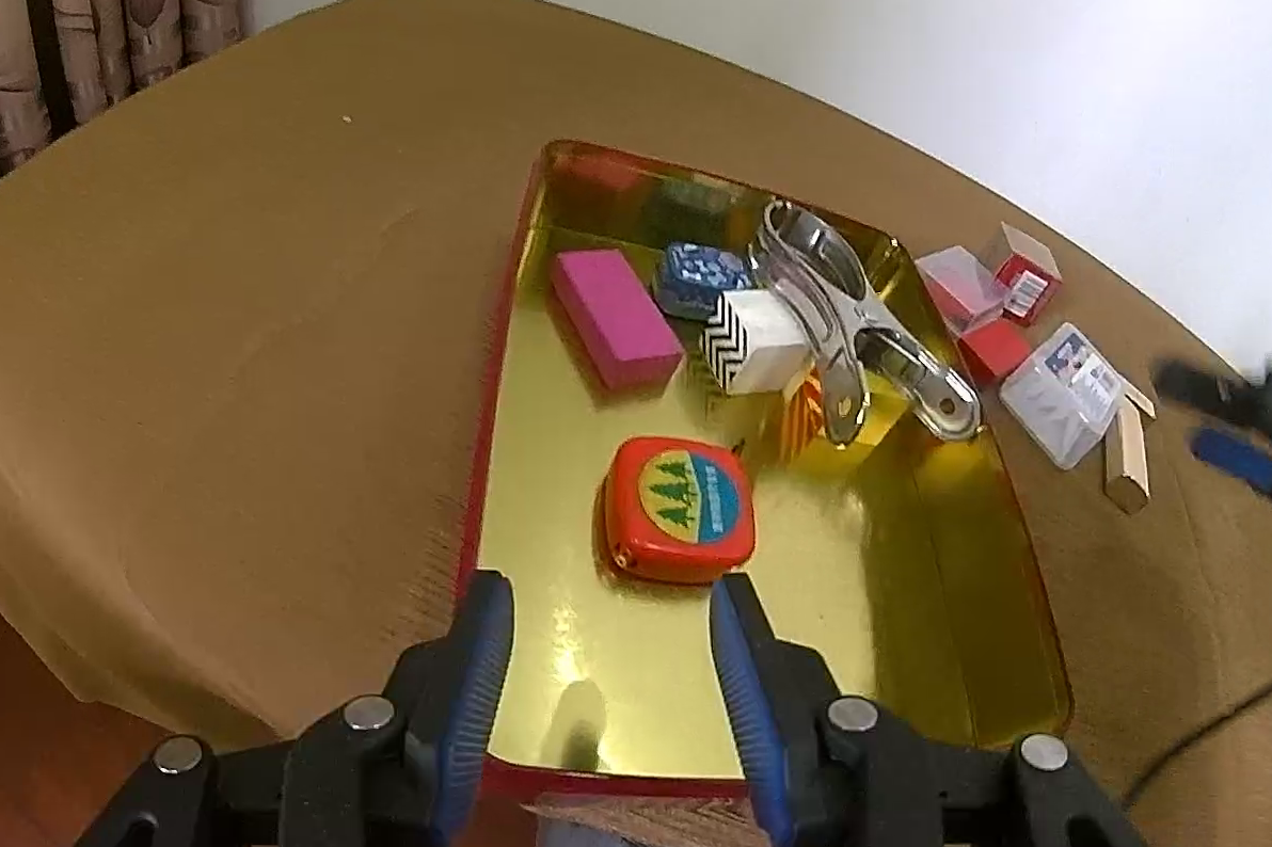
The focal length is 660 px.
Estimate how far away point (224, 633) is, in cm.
16.3
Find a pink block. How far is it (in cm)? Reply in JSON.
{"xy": [622, 328], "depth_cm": 24.7}
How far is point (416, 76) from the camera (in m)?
0.407
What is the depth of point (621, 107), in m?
0.435
